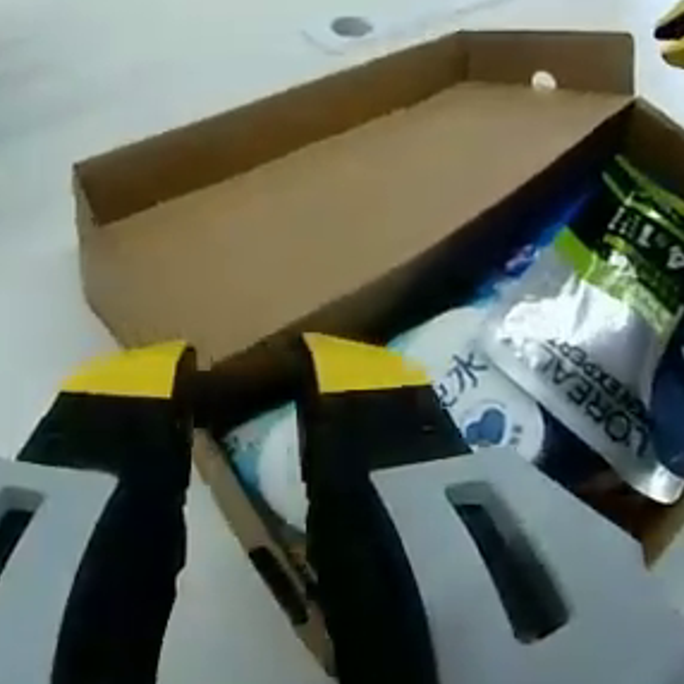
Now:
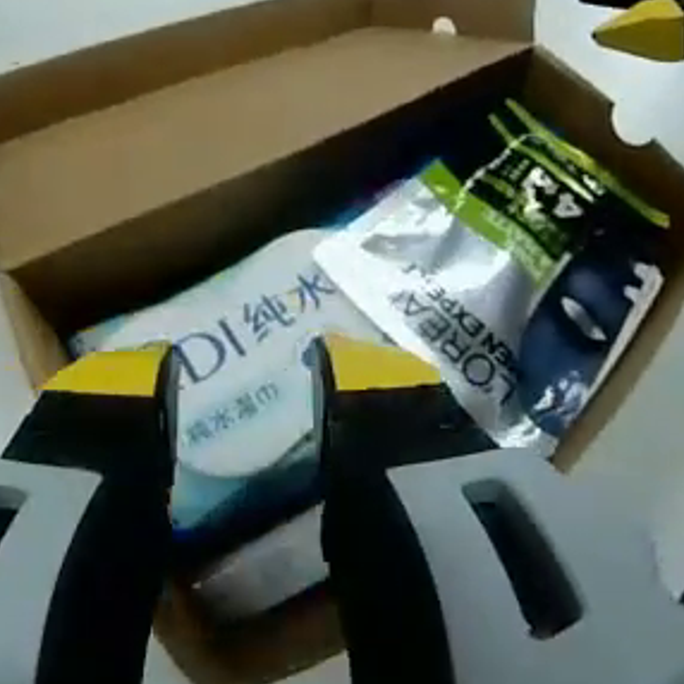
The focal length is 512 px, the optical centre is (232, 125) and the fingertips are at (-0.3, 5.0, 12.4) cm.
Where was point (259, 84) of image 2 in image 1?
[369, 152]
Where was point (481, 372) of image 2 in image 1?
[620, 427]
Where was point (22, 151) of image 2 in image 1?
[136, 232]
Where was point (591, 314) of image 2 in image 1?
out of view
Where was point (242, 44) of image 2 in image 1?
[348, 109]
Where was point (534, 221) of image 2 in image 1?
[652, 276]
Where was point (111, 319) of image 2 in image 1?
[265, 414]
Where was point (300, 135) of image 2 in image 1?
[436, 212]
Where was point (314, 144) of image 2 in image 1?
[458, 224]
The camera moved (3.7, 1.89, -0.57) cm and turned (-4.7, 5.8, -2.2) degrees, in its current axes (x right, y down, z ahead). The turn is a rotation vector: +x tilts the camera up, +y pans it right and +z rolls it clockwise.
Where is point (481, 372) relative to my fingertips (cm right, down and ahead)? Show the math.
In image 1: (620, 427)
Lens distortion: too large to triangulate
Estimated depth ≈ 14.6 cm
Right of the camera ≈ 8.6 cm
Down from the camera ≈ 8.5 cm
Offset = (right, down, depth) - fingertips = (8.6, 8.5, 14.6) - (-0.3, 5.0, 12.4) = (8.9, 3.5, 2.2) cm
Would closing now pinch that exact spot? no
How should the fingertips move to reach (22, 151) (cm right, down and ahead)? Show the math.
In image 1: (136, 232)
Lens distortion: too large to triangulate
Estimated depth ≈ 26.8 cm
Right of the camera ≈ -11.7 cm
Down from the camera ≈ 1.5 cm
Offset = (right, down, depth) - fingertips = (-11.7, 1.5, 26.8) - (-0.3, 5.0, 12.4) = (-11.4, -3.5, 14.4) cm
Would closing now pinch that exact spot? no
